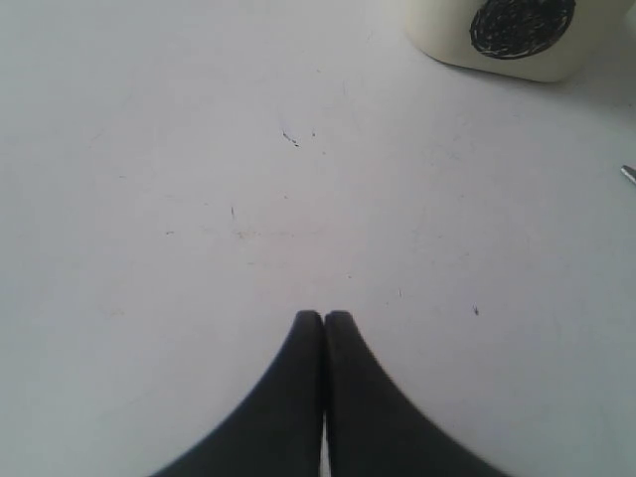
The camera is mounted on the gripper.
point <268, 93> vs point <613, 107> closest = point <268, 93>
closest between point <546, 42> and point <46, 254> = point <46, 254>
point <382, 320> camera distance = 0.265 meters
point <15, 88> depth estimate = 0.329 meters
distance camera to point <387, 58> = 0.431 meters
line length point <268, 93> to point <15, 88> = 0.171 meters
point <46, 254> / point <382, 320> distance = 0.177 meters
